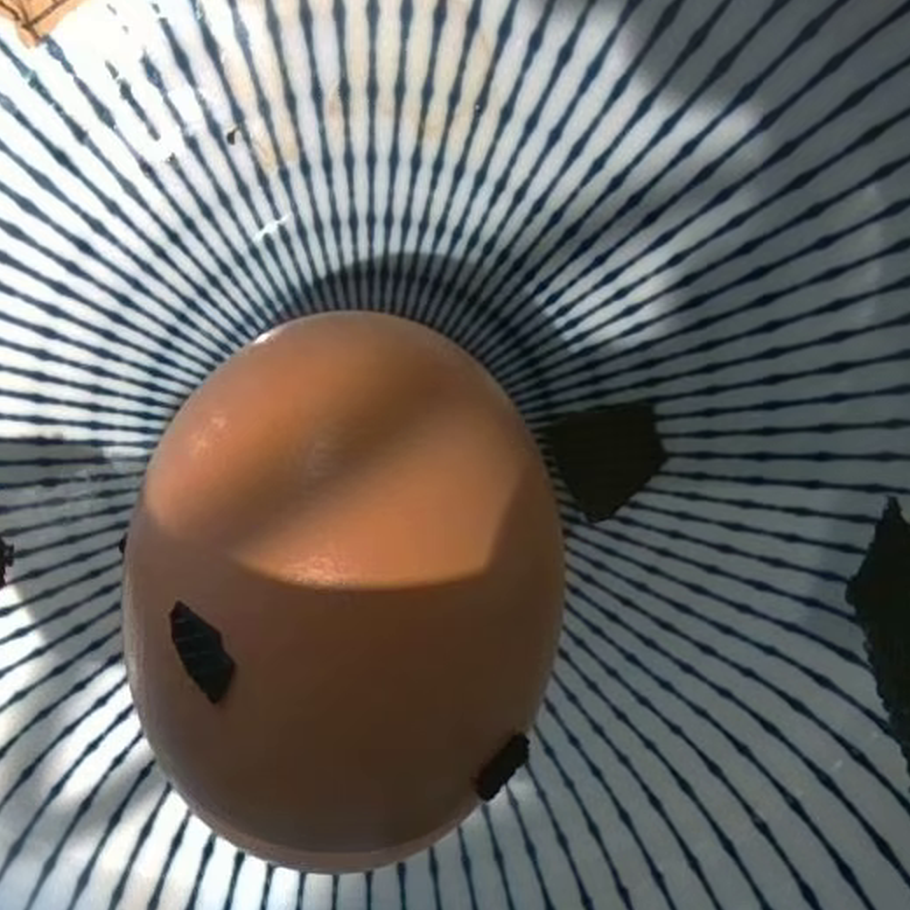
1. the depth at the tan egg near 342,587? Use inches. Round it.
approximately 4 inches
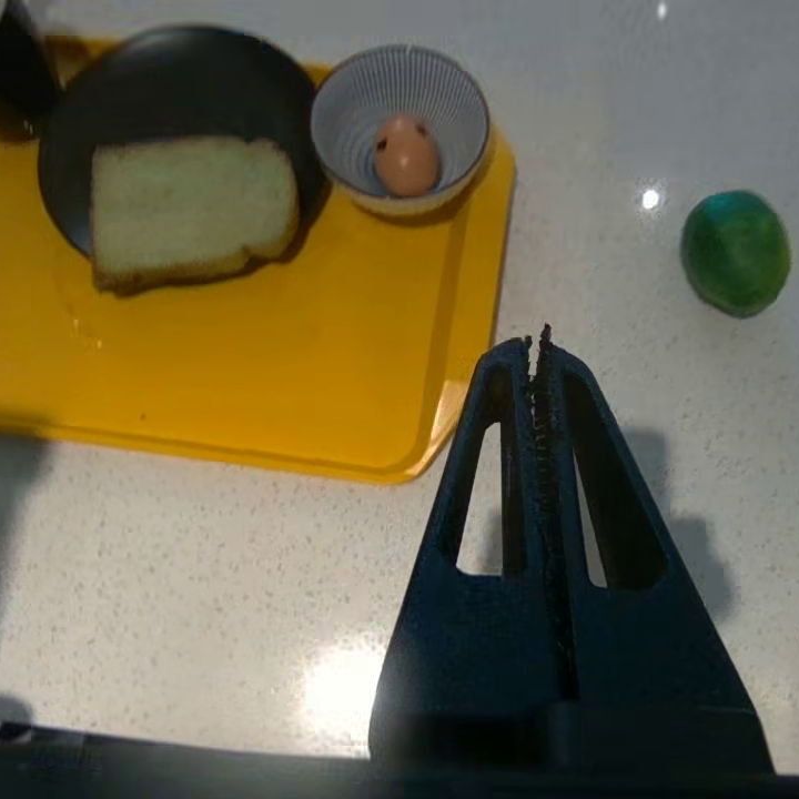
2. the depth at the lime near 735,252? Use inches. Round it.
approximately 17 inches
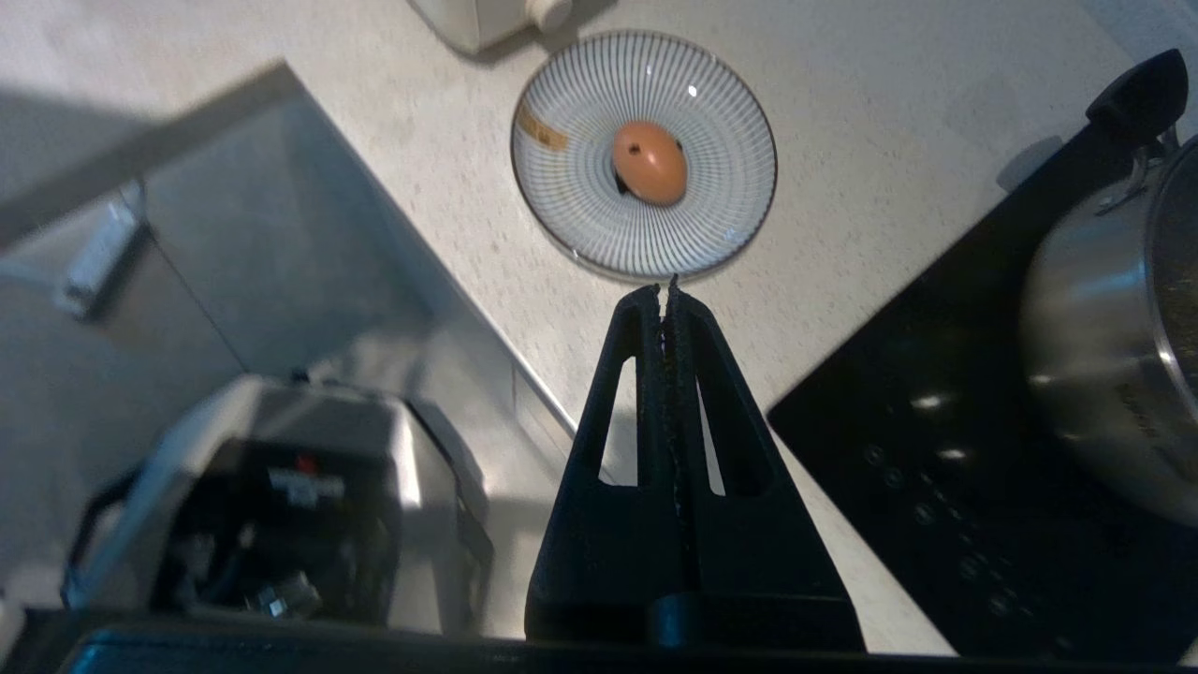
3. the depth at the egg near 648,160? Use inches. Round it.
approximately 15 inches
